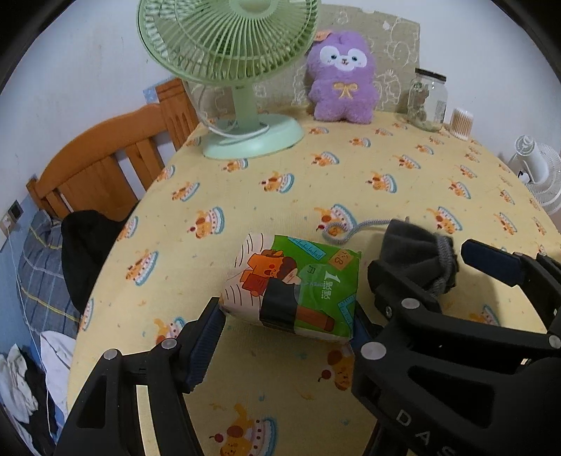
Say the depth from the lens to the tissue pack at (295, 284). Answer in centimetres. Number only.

11.0

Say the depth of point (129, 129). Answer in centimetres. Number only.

39.4

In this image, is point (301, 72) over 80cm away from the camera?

no

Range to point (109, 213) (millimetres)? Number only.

585

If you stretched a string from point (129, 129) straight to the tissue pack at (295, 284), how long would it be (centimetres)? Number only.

58.6

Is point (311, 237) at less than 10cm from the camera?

no

